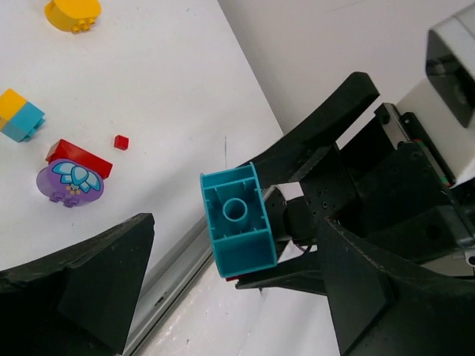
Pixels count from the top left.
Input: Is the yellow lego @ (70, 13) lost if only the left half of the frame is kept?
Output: no
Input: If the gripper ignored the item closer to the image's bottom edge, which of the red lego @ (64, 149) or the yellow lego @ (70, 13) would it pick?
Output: the yellow lego
